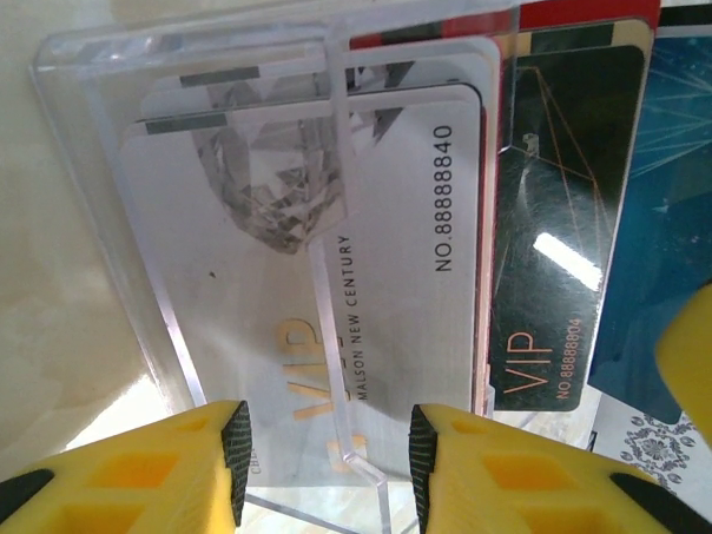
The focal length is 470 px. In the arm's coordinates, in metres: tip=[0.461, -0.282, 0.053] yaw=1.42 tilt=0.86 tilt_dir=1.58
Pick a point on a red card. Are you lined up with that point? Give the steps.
Red card: at (582, 7)
Going straight down, the gripper lands at: (327, 422)
Gap right in the image ~ 0.033 m
Gap up in the image ~ 0.077 m
Image right, in the arm's axes = (cos(yaw), sin(yaw)) = (cos(1.42), sin(1.42)) = (0.150, 0.989)
Image up, in the arm's axes = (-sin(yaw), cos(yaw)) = (-0.989, 0.150)
Move = gap right * image right + gap up * image up = 0.033 * (0.150, 0.989) + 0.077 * (-0.989, 0.150) = (-0.071, 0.044) m
Goal = tip + move = (0.461, -0.282) + (-0.071, 0.044) = (0.390, -0.238) m
Length of the move = sqrt((-0.071)**2 + 0.044**2) = 0.084 m
Lined up (within 0.02 m)? 0.084 >= 0.02, so no
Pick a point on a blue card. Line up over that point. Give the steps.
Blue card: at (666, 204)
Going straight down, the gripper lands at: (327, 422)
Gap right in the image ~ 0.054 m
Gap up in the image ~ 0.043 m
Image right, in the arm's axes = (cos(yaw), sin(yaw)) = (cos(1.42), sin(1.42)) = (0.150, 0.989)
Image up, in the arm's axes = (-sin(yaw), cos(yaw)) = (-0.989, 0.150)
Move = gap right * image right + gap up * image up = 0.054 * (0.150, 0.989) + 0.043 * (-0.989, 0.150) = (-0.034, 0.060) m
Goal = tip + move = (0.461, -0.282) + (-0.034, 0.060) = (0.427, -0.222) m
Length of the move = sqrt((-0.034)**2 + 0.060**2) = 0.069 m
Already lined up (within 0.02 m)? 0.069 >= 0.02, so no
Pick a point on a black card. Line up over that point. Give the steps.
Black card: at (565, 241)
Going straight down, the gripper lands at: (327, 422)
Gap right in the image ~ 0.039 m
Gap up in the image ~ 0.035 m
Image right, in the arm's axes = (cos(yaw), sin(yaw)) = (cos(1.42), sin(1.42)) = (0.150, 0.989)
Image up, in the arm's axes = (-sin(yaw), cos(yaw)) = (-0.989, 0.150)
Move = gap right * image right + gap up * image up = 0.039 * (0.150, 0.989) + 0.035 * (-0.989, 0.150) = (-0.029, 0.044) m
Goal = tip + move = (0.461, -0.282) + (-0.029, 0.044) = (0.432, -0.238) m
Length of the move = sqrt((-0.029)**2 + 0.044**2) = 0.053 m
Already lined up (within 0.02 m)? 0.053 >= 0.02, so no
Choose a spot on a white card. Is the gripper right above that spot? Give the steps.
White card: at (406, 241)
Going straight down, the gripper lands at: (327, 422)
Gap right in the image ~ 0.005 m
Gap up in the image ~ 0.040 m
Image right, in the arm's axes = (cos(yaw), sin(yaw)) = (cos(1.42), sin(1.42)) = (0.150, 0.989)
Image up, in the arm's axes = (-sin(yaw), cos(yaw)) = (-0.989, 0.150)
Move = gap right * image right + gap up * image up = 0.005 * (0.150, 0.989) + 0.040 * (-0.989, 0.150) = (-0.039, 0.011) m
Goal = tip + move = (0.461, -0.282) + (-0.039, 0.011) = (0.422, -0.271) m
Length of the move = sqrt((-0.039)**2 + 0.011**2) = 0.041 m
Lined up (within 0.02 m)? 0.041 >= 0.02, so no
